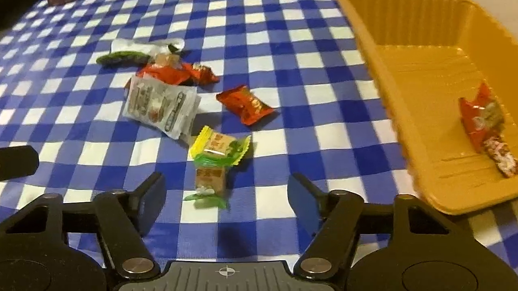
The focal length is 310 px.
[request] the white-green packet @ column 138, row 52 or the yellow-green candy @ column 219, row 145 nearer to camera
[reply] The yellow-green candy.
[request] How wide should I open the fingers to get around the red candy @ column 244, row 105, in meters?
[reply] 0.025 m.
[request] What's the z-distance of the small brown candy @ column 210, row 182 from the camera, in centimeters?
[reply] 21.6 cm.
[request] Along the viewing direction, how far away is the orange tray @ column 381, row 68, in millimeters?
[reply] 204 mm.
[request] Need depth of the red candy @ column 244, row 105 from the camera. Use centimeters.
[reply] 26.7 cm.
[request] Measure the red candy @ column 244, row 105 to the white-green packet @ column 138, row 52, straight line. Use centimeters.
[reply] 15.9 cm.
